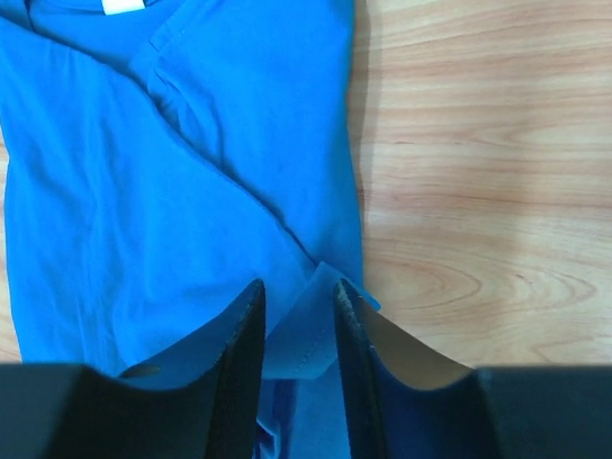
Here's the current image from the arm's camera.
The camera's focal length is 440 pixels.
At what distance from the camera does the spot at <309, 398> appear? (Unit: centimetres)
Approximately 17.0 centimetres.
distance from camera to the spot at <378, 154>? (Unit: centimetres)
15.3 centimetres or so.
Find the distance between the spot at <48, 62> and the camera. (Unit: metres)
Looks like 0.211 metres.
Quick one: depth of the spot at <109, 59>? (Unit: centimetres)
Its depth is about 20.0 centimetres.
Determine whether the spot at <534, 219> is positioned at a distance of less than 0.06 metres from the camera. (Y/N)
N
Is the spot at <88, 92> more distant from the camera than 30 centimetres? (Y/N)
N
